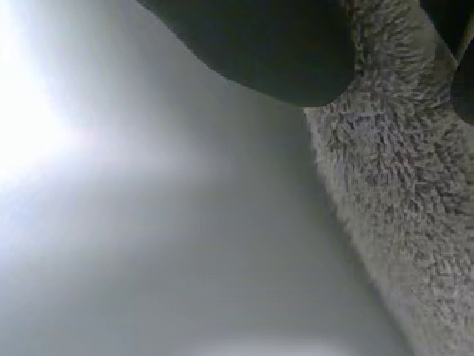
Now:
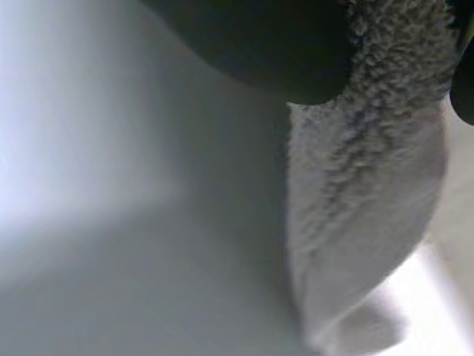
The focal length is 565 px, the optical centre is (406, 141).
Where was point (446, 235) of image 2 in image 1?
out of view
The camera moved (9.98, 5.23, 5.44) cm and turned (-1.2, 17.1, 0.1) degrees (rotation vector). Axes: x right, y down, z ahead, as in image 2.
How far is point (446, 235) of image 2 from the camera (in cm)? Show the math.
Same point in image 1: out of view, so can't triangulate
Estimated depth ≈ 58.7 cm
